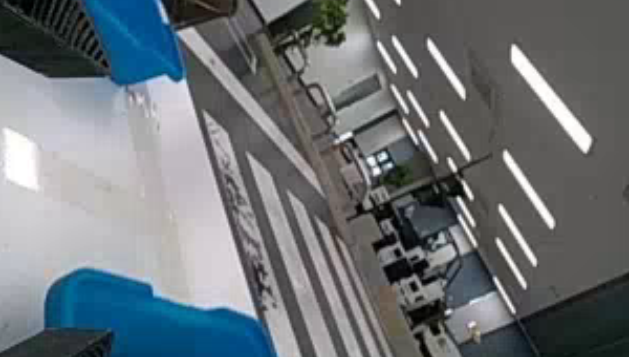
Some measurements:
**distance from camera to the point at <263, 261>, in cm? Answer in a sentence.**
In camera coordinates, the point at <263, 261> has a depth of 310.3 centimeters.

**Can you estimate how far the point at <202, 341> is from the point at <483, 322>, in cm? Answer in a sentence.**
The segment joining the point at <483, 322> and the point at <202, 341> has a length of 1058.7 centimeters.

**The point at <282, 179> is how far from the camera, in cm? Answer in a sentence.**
The distance from the camera to the point at <282, 179> is 494.3 centimeters.

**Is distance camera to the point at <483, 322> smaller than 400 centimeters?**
No

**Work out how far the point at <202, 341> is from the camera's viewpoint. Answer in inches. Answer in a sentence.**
In this image, the depth of the point at <202, 341> is roughly 14.1 inches.

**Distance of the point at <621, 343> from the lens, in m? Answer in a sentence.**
From the viewpoint of this photo, the point at <621, 343> is 1.347 meters away.

